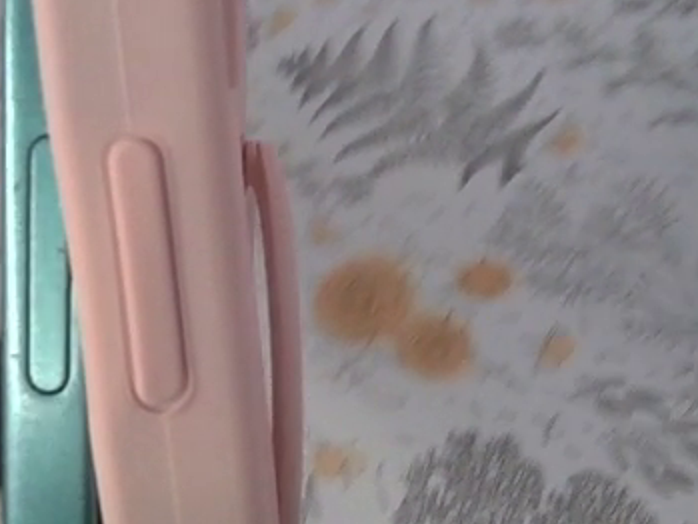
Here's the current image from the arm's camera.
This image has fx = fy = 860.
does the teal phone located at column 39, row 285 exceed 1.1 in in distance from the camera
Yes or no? Yes
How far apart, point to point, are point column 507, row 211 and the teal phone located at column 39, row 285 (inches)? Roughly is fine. Around 14 in
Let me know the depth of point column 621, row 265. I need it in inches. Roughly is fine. Around 15 in
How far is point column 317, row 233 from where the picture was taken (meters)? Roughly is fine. Around 0.42 m
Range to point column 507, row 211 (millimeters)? Around 405 mm
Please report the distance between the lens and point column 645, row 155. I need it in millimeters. Around 405 mm
